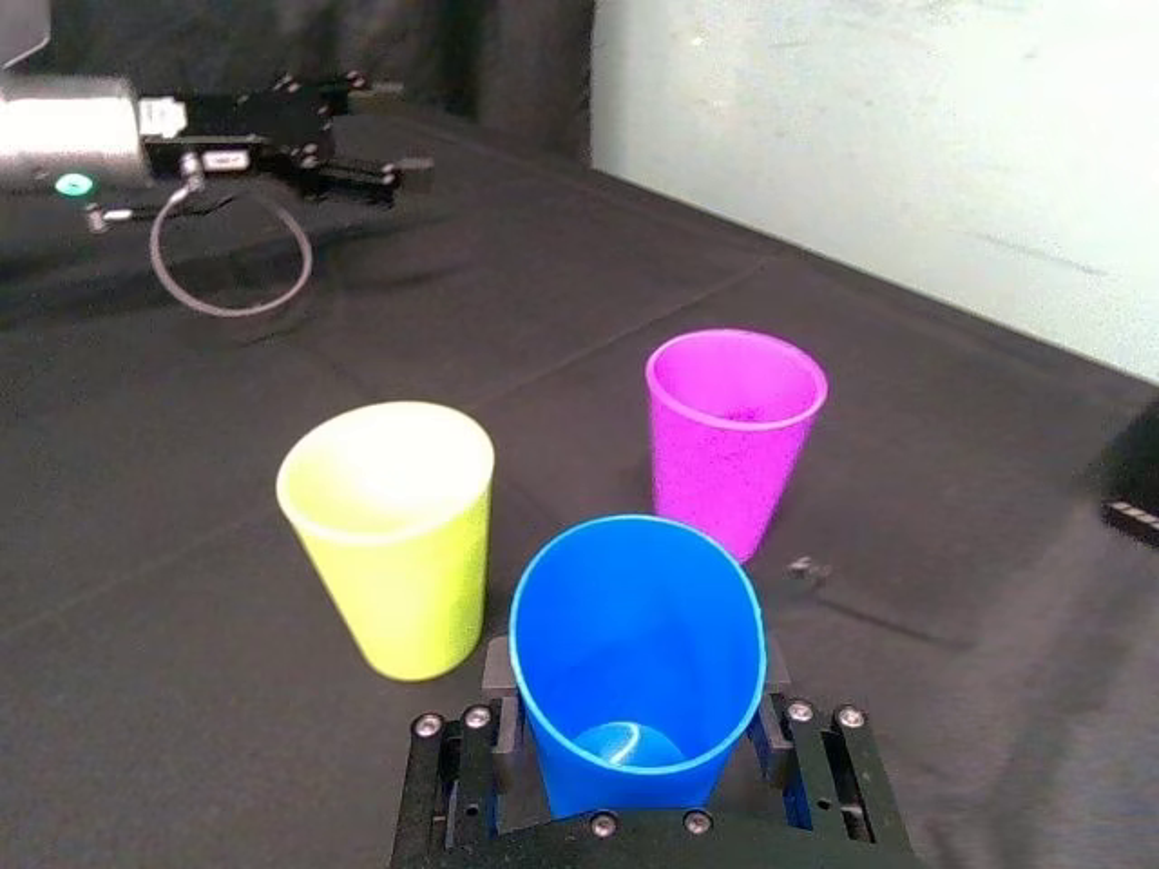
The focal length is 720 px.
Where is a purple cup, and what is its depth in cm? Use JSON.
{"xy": [734, 437], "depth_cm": 23.6}
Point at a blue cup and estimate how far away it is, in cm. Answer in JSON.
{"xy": [634, 661], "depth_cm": 19.4}
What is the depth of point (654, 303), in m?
0.47
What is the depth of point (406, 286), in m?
0.48
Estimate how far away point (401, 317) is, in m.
0.45
